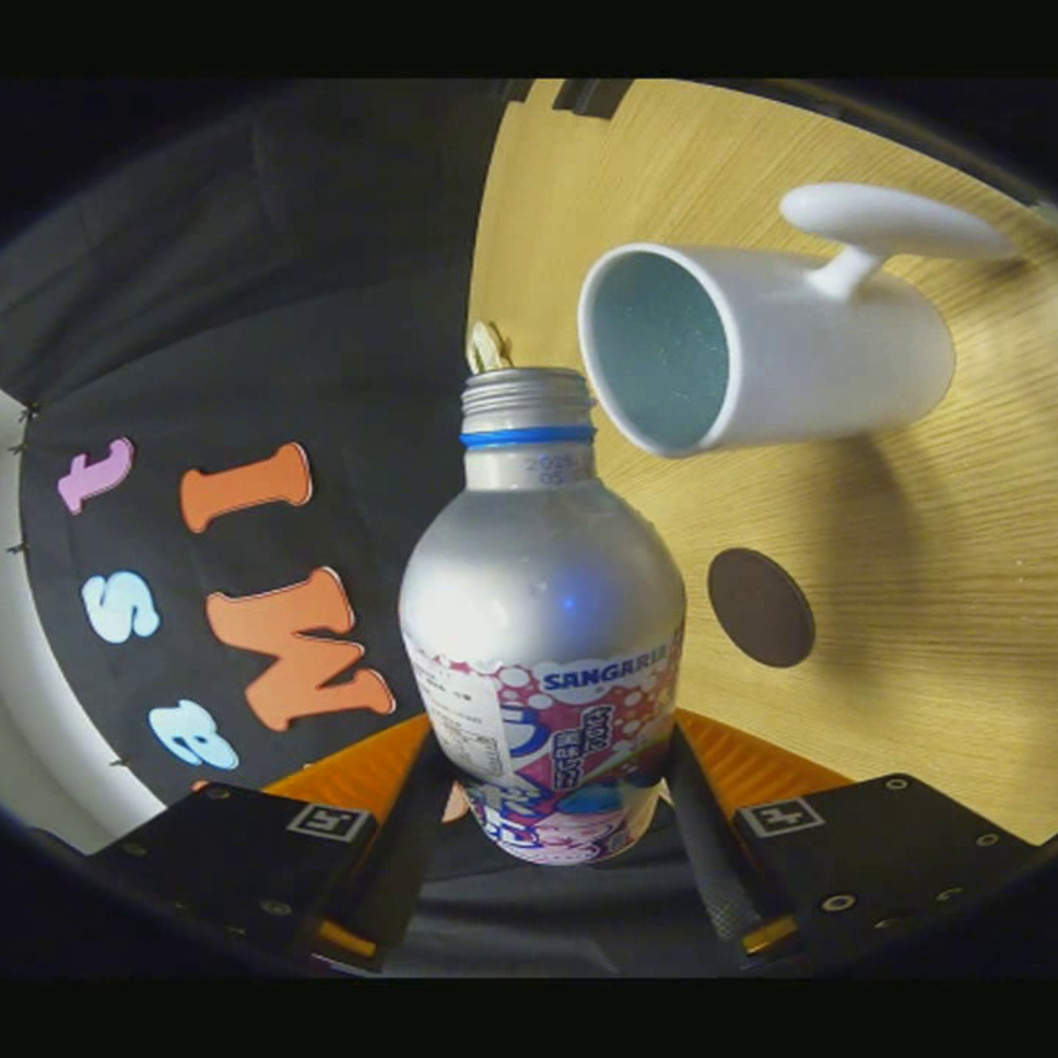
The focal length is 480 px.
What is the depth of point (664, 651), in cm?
9.7
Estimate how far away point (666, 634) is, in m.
0.095
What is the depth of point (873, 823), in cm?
5.8
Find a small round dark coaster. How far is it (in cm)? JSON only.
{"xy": [773, 641], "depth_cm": 20.4}
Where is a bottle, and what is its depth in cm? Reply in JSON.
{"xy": [545, 589], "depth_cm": 8.6}
